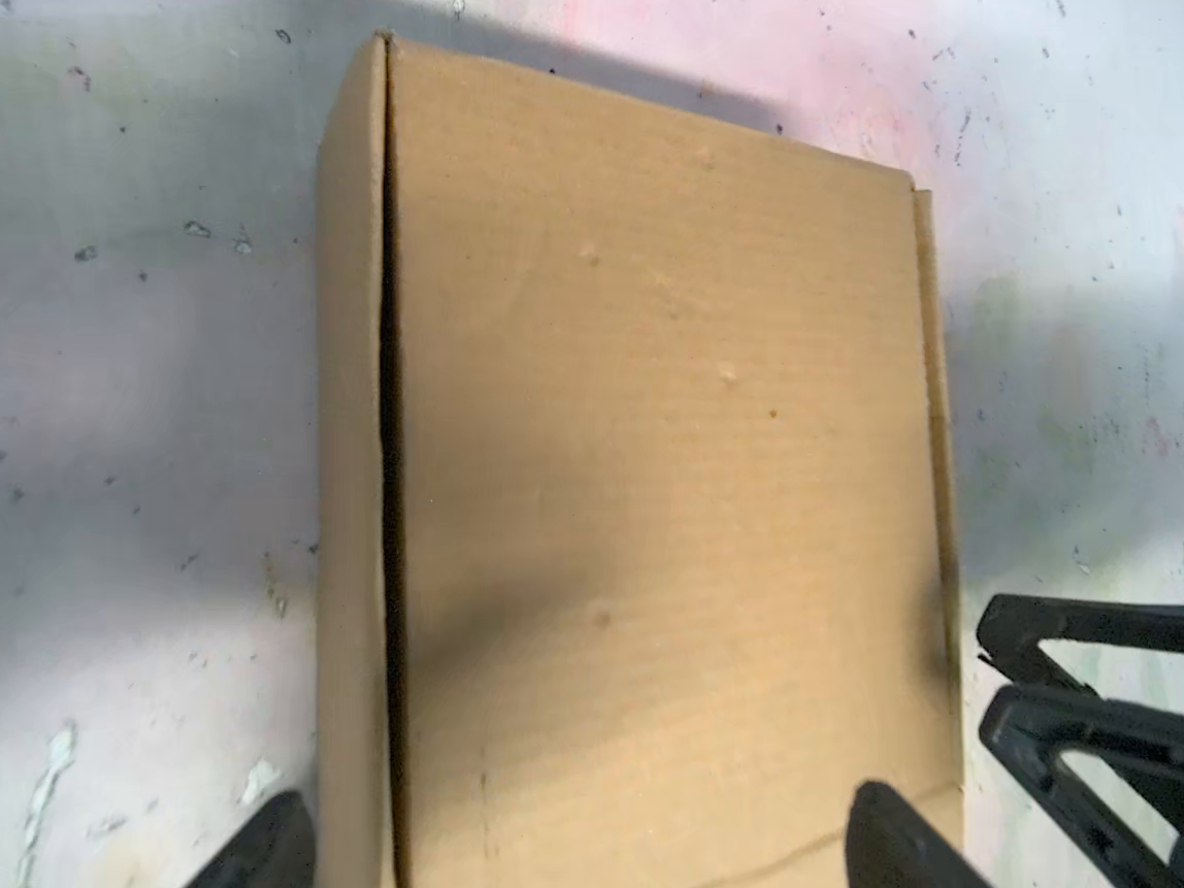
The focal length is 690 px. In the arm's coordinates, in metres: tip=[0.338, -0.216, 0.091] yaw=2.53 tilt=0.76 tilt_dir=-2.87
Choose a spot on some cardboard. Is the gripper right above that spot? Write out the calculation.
Cardboard: at (639, 494)
Where the gripper would land: (485, 755)
Error right in the picture ≈ 0.032 m
Error up in the picture ≈ 0.041 m
Picture right, in the arm's axes = (cos(yaw), sin(yaw)) = (cos(2.53), sin(2.53)) = (-0.819, 0.574)
Picture up, in the arm's axes = (-sin(yaw), cos(yaw)) = (-0.574, -0.819)
Move = error right · picture right + error up · picture up = 0.032 · (-0.819, 0.574) + 0.041 · (-0.574, -0.819) = (-0.050, -0.015) m
Goal = tip + move = (0.338, -0.216) + (-0.050, -0.015) = (0.288, -0.231) m
Length of the move = √((-0.050)² + (-0.015)²) = 0.052 m
Lined up (within 0.02 m)? 0.052 ≥ 0.02, so no
